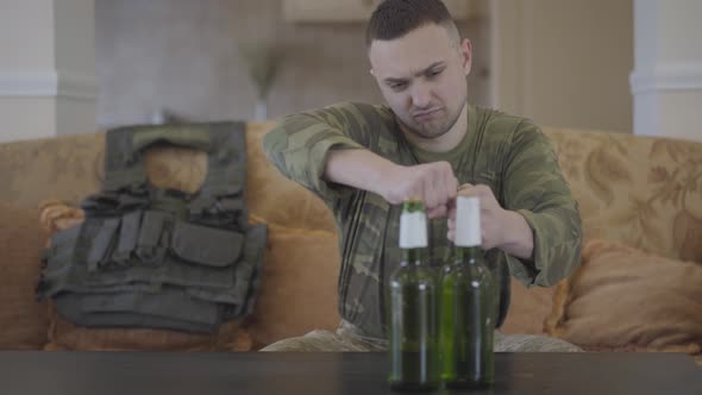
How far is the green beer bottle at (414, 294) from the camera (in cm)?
123.9
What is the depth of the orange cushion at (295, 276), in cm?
276.6
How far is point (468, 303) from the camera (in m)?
1.256
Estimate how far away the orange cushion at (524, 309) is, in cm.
269.7
